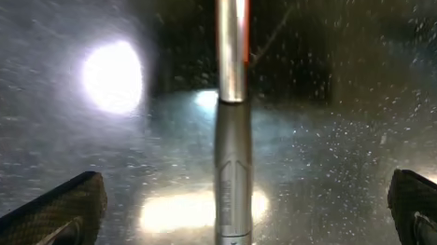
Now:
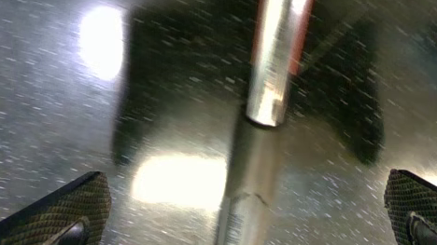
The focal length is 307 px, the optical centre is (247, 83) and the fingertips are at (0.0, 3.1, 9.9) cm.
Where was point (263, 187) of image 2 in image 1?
[242, 154]
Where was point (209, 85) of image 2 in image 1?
[190, 81]
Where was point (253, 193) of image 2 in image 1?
[234, 161]
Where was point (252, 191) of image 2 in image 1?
[234, 159]
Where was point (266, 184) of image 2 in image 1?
[243, 152]
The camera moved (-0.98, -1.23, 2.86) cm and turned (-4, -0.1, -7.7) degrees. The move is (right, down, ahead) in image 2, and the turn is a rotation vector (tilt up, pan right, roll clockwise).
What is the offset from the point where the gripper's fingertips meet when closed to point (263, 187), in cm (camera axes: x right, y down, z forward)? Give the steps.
In image 1: (242, 154)
Lens distortion: small
Without the rotation = (242, 154) rotated by (4, 0.1, 7.7) degrees = (235, 131)
Shift in y = 131 − 187 = -56 px
Pixels from centre = 131 − 83 = 48 px
Depth = (focal length × move down − pixels from centre × move ahead) / shift = (307 × (-1.23) − 48 × 2.86) / (-56) = (-377.61 − 137.28) / (-56) = -514.89 / (-56) = 9.2 cm
Right of the camera = (x − centre x) × depth / focal length = (263 − 247) × 9.2 / 307 = 0.5 cm
Down from the camera = (y − centre y) × depth / focal length = (187 − 83) × 9.2 / 307 = 3.1 cm
From the fingertips = (right, down, depth) − fingertips = (0.5, 3.1, 9.2) − (0.0, 3.1, 9.9) = (0.5, 0.0, -0.7) cm
Between the fingers? yes
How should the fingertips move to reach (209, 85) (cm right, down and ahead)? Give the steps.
In image 1: (190, 81)
Lens distortion: small
Without the rotation = (190, 81) rotated by (4, 0.1, 7.7) degrees = (193, 52)
Shift in y = 52 − 85 = -33 px
Pixels from centre = 52 − 83 = -31 px
Depth = (focal length × move down − pixels from centre × move ahead) / shift = (307 × (-1.23) − (-31) × 2.86) / (-33) = (-377.61 − (-88.66)) / (-33) = -288.95 / (-33) = 8.8 cm
Right of the camera = (x − centre x) × depth / focal length = (209 − 247) × 8.8 / 307 = -1.1 cm
Down from the camera = (y − centre y) × depth / focal length = (85 − 83) × 8.8 / 307 = 0.1 cm
From the fingertips = (right, down, depth) − fingertips = (-1.1, 0.1, 8.8) − (0.0, 3.1, 9.9) = (-1.1, -3.0, -1.1) cm
Between the fingers? no
